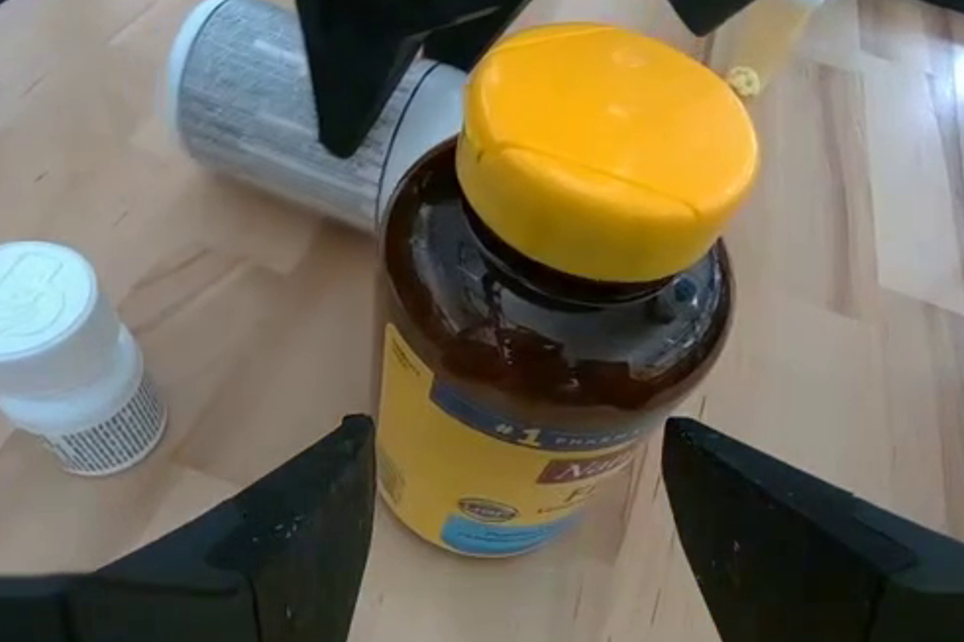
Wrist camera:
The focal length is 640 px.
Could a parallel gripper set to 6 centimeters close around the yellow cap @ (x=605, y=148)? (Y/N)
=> Y
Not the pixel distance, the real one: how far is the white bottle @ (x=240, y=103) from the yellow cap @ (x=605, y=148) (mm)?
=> Just about 162 millimeters.
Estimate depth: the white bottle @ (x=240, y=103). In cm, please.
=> Maybe 21.3 centimeters.
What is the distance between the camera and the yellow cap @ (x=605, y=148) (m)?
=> It's 0.093 meters away.
